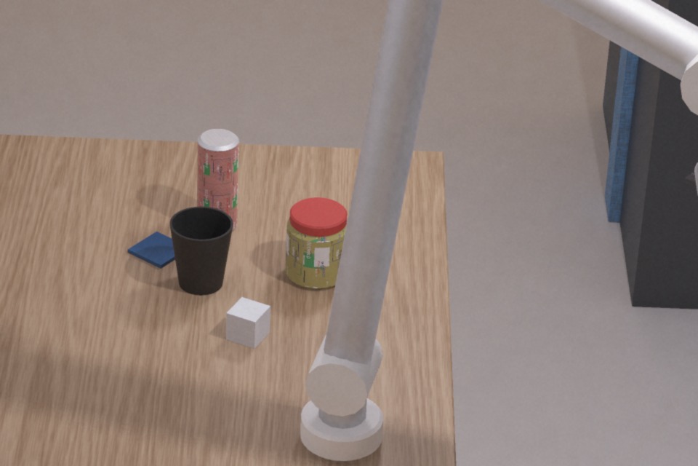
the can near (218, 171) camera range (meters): 3.27
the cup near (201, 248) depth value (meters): 3.16
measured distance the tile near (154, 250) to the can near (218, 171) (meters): 0.13
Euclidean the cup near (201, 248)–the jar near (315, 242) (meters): 0.14
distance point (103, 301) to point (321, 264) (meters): 0.28
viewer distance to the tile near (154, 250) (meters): 3.28
